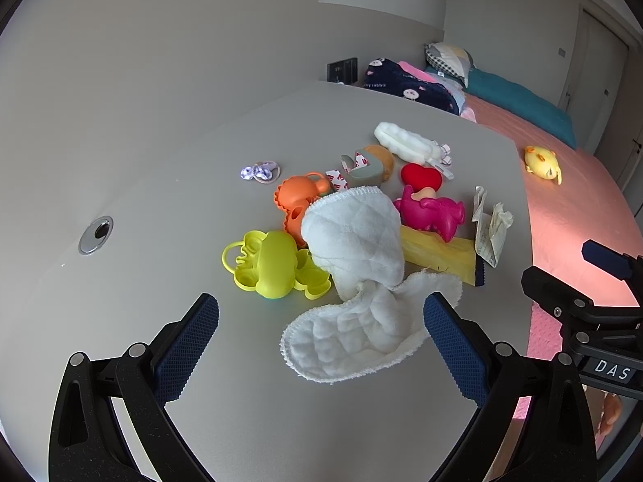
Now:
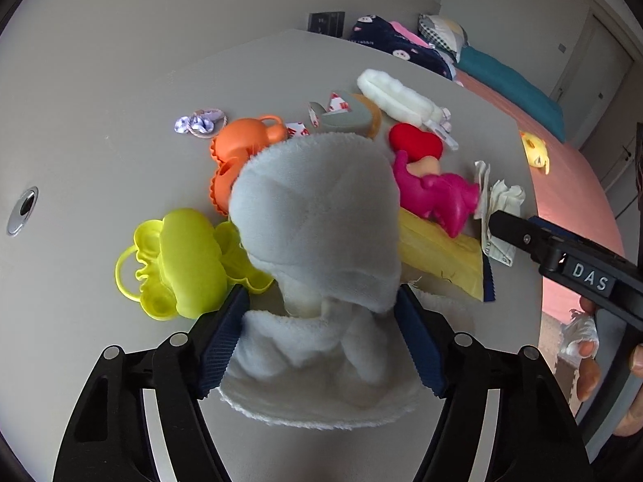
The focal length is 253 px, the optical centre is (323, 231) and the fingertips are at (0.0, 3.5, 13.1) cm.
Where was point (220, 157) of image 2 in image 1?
[285, 206]
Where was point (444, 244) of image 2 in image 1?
[440, 249]
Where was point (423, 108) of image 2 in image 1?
[424, 150]
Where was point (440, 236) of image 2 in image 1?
[436, 243]
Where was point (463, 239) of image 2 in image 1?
[459, 242]
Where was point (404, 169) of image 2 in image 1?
[409, 197]
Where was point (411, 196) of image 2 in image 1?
[414, 216]
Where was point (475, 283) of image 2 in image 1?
[466, 273]
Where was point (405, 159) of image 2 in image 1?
[410, 191]
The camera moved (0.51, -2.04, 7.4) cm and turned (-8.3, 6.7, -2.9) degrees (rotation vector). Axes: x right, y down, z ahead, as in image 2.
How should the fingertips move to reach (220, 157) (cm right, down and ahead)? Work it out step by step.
Same point in image 1: (285, 206)
Lens distortion: too large to triangulate
Depth by eye: about 14.4 cm
Right of the camera: about -6.5 cm
Down from the camera: about -4.6 cm
From the fingertips = (right, down, depth) - fingertips = (-6.5, -4.6, 14.4) - (0.0, 3.5, 13.1) = (-6.5, -8.1, 1.3) cm
Is that point where the fingertips would close? no
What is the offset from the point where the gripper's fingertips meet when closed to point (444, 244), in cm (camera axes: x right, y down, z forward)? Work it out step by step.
Same point in image 1: (440, 249)
Lens distortion: small
Corrected for the turn = (440, 249) rotated by (8.3, -6.7, 2.9) degrees = (406, 217)
Shift in x = 406 - 444 = -38 px
Pixels from centre = 406 - 323 = 83 px
Depth = (focal length * move right - pixels from centre * move ahead) / shift = (253 * 0.51 - 83 * 7.4) / (-38) = (129.03 - 614.2) / (-38) = -485.17 / (-38) = 12.8 cm
Right of the camera: about 6.7 cm
Down from the camera: about 0.8 cm
From the fingertips = (right, down, depth) - fingertips = (6.7, 0.8, 12.8) - (0.0, 3.5, 13.1) = (6.7, -2.7, -0.3) cm
Is that point where the fingertips would close? no
